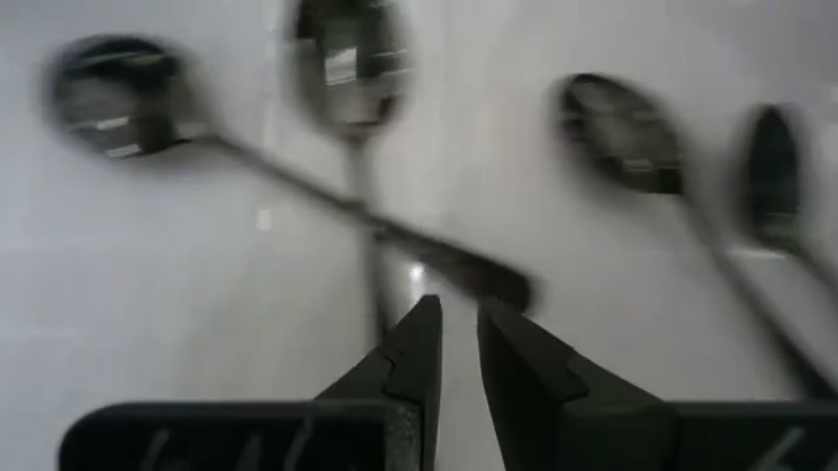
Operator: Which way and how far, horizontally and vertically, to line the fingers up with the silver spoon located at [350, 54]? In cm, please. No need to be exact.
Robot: It needs 3 cm to the left and 7 cm up.
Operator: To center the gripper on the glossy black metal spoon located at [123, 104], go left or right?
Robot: Pretty sure it's left.
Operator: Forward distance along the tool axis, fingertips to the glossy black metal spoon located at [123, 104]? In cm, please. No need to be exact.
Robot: I'd say 4 cm.
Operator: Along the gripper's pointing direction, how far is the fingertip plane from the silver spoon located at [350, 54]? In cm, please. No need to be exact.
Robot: Roughly 6 cm ahead of the tips.
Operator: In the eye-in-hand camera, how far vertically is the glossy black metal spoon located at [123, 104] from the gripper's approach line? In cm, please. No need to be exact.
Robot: Looks like 5 cm up.
